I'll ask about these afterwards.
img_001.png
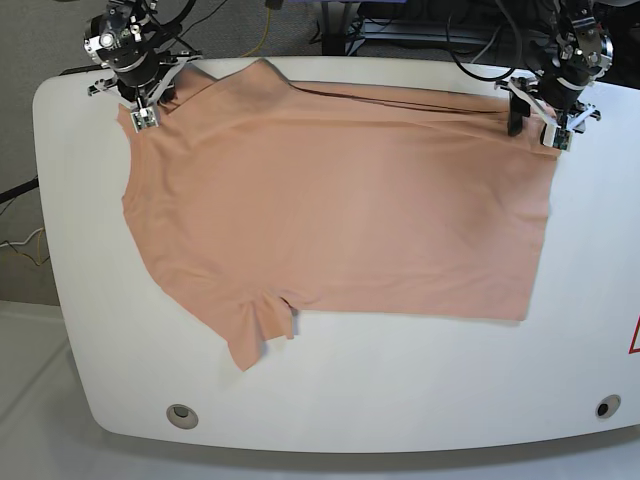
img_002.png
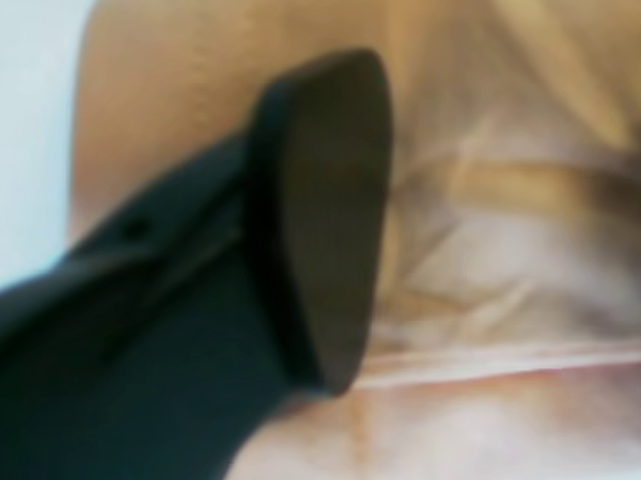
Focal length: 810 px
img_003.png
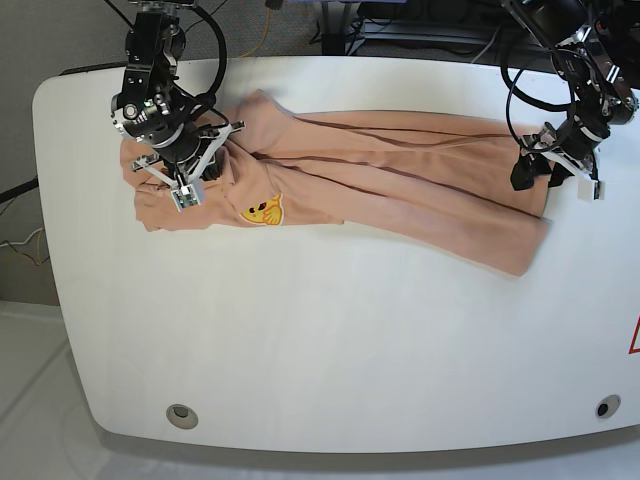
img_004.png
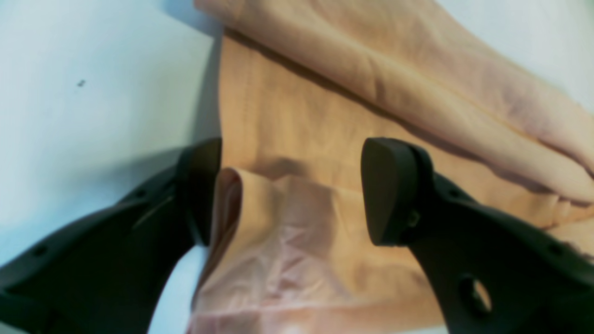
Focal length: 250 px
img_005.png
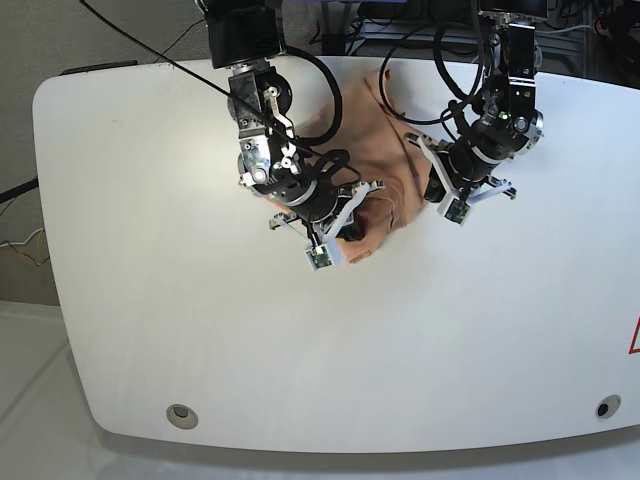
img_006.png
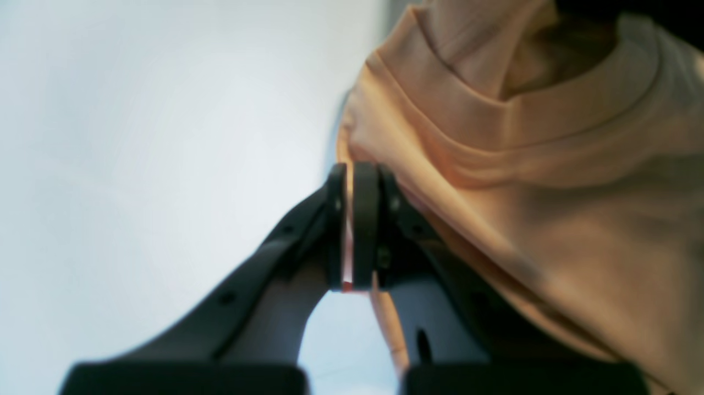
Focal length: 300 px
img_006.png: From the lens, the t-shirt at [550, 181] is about 14.5 cm away.
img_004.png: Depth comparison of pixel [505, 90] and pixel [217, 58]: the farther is pixel [505, 90].
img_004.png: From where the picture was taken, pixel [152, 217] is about 6.9 cm away.
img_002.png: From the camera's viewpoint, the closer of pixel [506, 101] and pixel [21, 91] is pixel [506, 101].
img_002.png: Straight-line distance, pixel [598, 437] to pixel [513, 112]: 4.7 cm.
